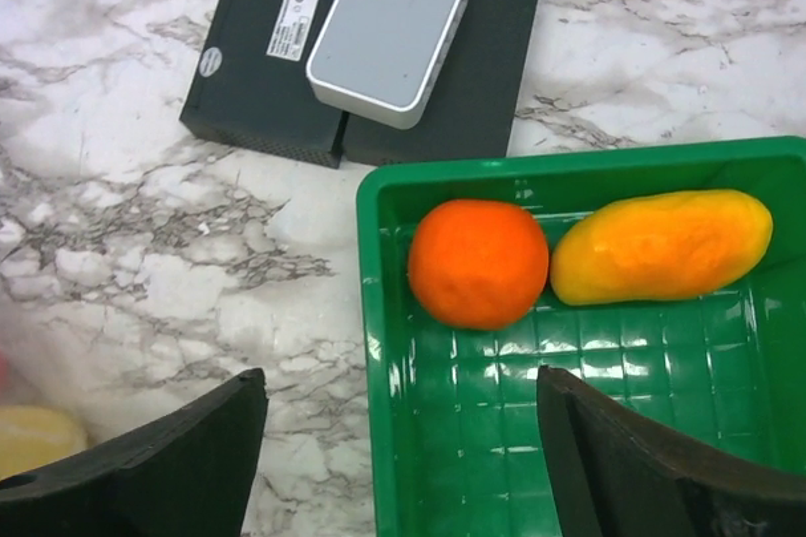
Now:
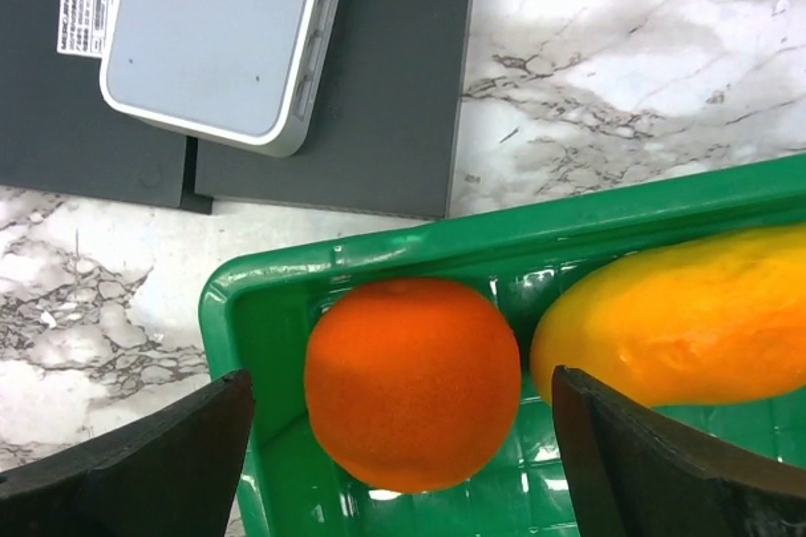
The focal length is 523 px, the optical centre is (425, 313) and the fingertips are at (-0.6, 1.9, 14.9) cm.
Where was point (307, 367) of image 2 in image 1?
[414, 248]
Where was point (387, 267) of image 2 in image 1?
[477, 182]
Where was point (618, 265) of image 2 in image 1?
[608, 206]
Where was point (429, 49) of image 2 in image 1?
[501, 80]
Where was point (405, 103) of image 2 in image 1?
[484, 107]
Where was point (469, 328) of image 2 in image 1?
[521, 228]
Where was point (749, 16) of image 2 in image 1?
[685, 92]
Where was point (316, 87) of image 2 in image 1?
[431, 91]
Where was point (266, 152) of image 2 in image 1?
[395, 124]
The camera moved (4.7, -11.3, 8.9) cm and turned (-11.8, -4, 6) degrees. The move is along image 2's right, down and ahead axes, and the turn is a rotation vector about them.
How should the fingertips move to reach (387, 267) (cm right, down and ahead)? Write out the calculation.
Match in image 1: (477, 182)
Lens distortion: small
With the camera's turn undone = (477, 182) rotated by (11.8, 4, -6) degrees = (499, 50)
Disparity in y = 50 - 267 = -217 px
Pixels from centre = 50 - 313 = -263 px
Depth = (focal length * move down - pixels from centre * move ahead) / disparity = (523 * (-11.3) - (-263) * 8.9) / (-217) = (-5909.9 - (-2340.7)) / (-217) = -3569.2 / (-217) = 16.4 cm
Right of the camera = (x - centre x) * depth / focal length = (387 - 425) * 16.4 / 523 = -1.2 cm
Down from the camera = (y - centre y) * depth / focal length = (267 - 313) * 16.4 / 523 = -1.4 cm
From the fingertips = (right, down, depth) - fingertips = (-1.2, -1.4, 16.4) - (-0.6, 1.9, 14.9) = (-0.6, -3.3, 1.5) cm
Between the fingers? no
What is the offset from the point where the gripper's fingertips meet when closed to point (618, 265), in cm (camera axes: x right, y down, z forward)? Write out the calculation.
Match in image 1: (608, 206)
Lens distortion: small
With the camera's turn undone = (608, 206) rotated by (11.8, 4, -6) degrees = (646, 59)
Disparity in y = 59 - 265 = -206 px
Pixels from centre = 59 - 313 = -254 px
Depth = (focal length * move down - pixels from centre * move ahead) / disparity = (523 * (-11.3) - (-254) * 8.9) / (-206) = (-5909.9 - (-2260.6)) / (-206) = -3649.3 / (-206) = 17.7 cm
Right of the camera = (x - centre x) * depth / focal length = (618 - 425) * 17.7 / 523 = 6.5 cm
Down from the camera = (y - centre y) * depth / focal length = (265 - 313) * 17.7 / 523 = -1.6 cm
From the fingertips = (right, down, depth) - fingertips = (6.5, -1.6, 17.7) - (-0.6, 1.9, 14.9) = (7.1, -3.5, 2.8) cm
Between the fingers? no
